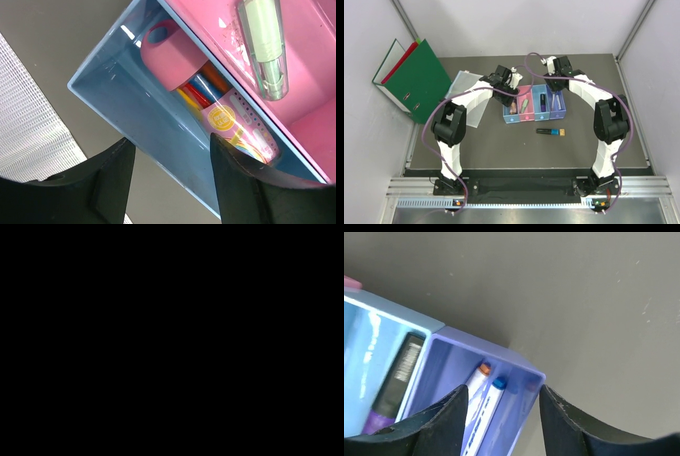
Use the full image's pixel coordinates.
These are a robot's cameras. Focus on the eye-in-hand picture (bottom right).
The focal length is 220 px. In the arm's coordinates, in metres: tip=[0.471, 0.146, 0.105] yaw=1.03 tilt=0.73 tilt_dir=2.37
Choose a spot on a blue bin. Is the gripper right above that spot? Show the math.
Blue bin: at (374, 335)
Where the gripper would land: (488, 368)
Error right in the image ≈ -0.103 m
Error up in the image ≈ 0.033 m
Image right, in the arm's axes = (cos(yaw), sin(yaw)) = (cos(1.03), sin(1.03)) = (0.515, 0.857)
Image up, in the arm's axes = (-sin(yaw), cos(yaw)) = (-0.857, 0.515)
Move = error right · image right + error up · image up = -0.103 · (0.515, 0.857) + 0.033 · (-0.857, 0.515) = (-0.081, -0.071) m
Goal = tip + move = (0.471, 0.146) + (-0.081, -0.071) = (0.390, 0.075) m
Distance to move = √((-0.081)² + (-0.071)²) = 0.108 m
Lined up (within 0.02 m)? 0.108 ≥ 0.02, so no
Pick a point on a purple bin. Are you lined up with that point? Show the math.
Purple bin: at (448, 369)
Where the gripper would land: (488, 368)
Error right in the image ≈ -0.039 m
Error up in the image ≈ -0.001 m
Image right, in the arm's axes = (cos(yaw), sin(yaw)) = (cos(1.03), sin(1.03)) = (0.515, 0.857)
Image up, in the arm's axes = (-sin(yaw), cos(yaw)) = (-0.857, 0.515)
Move = error right · image right + error up · image up = -0.039 · (0.515, 0.857) + (-0.001) · (-0.857, 0.515) = (-0.019, -0.034) m
Goal = tip + move = (0.471, 0.146) + (-0.019, -0.034) = (0.452, 0.112) m
Distance to move = √((-0.019)² + (-0.034)²) = 0.039 m
Lined up (within 0.02 m)? 0.039 ≥ 0.02, so no
